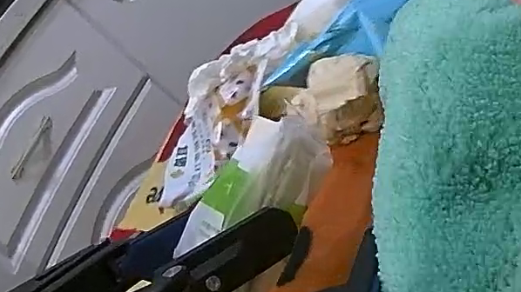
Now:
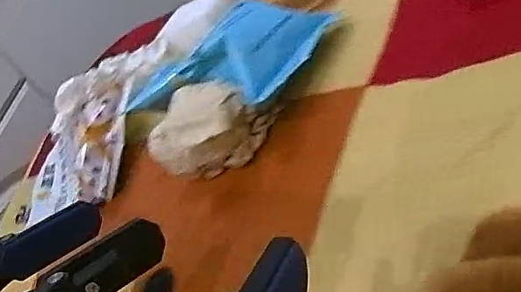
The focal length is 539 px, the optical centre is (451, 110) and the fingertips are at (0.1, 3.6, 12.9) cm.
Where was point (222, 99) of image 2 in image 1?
[358, 67]
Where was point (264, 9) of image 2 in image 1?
out of view
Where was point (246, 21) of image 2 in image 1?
out of view
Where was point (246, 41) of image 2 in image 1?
[378, 14]
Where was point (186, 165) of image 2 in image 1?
[324, 131]
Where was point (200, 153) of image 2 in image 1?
[338, 118]
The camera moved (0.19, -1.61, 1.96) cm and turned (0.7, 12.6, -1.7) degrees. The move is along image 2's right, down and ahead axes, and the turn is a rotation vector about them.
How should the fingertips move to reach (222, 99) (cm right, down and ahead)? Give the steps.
In image 1: (358, 67)
Lens distortion: large, but it mostly cancels out here
Without the rotation = (358, 67) rotated by (-0.7, -12.6, 1.7) degrees = (230, 66)
Shift in y = 66 − 99 = -33 px
Pixels from centre = 66 − 110 = -44 px
Depth = (focal length × move down − pixels from centre × move ahead) ÷ shift = (539 × (-1.61) − (-44) × 1.96) ÷ (-33) = (-867.79 − (-86.24)) ÷ (-33) = -781.55 ÷ (-33) = 23.7 cm
Right of the camera ≈ -10.8 cm
Down from the camera ≈ -0.5 cm
From the fingertips = (right, down, depth) − fingertips = (-10.8, -0.5, 23.7) − (0.1, 3.6, 12.9) = (-10.9, -4.1, 10.8) cm
Is that point where the fingertips would close? no
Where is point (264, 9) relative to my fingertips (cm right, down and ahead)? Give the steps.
In image 1: out of view, so can't triangulate
Depth by eye ≈ 27.8 cm
Right of the camera ≈ -10.2 cm
Down from the camera ≈ -5.5 cm
From the fingertips = (right, down, depth) − fingertips = (-10.2, -5.5, 27.8) − (0.1, 3.6, 12.9) = (-10.3, -9.1, 14.9) cm
Is that point where the fingertips would close? no
